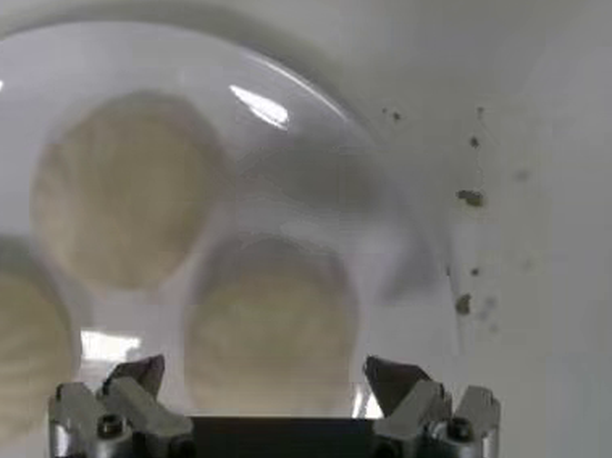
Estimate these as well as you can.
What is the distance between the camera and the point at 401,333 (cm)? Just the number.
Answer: 26.3
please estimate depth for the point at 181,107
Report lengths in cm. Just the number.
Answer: 24.4
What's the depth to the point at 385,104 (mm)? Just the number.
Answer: 280
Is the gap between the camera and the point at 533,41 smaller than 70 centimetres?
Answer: Yes
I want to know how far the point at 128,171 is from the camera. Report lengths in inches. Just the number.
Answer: 9.6
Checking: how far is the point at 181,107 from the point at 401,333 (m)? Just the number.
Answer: 0.151
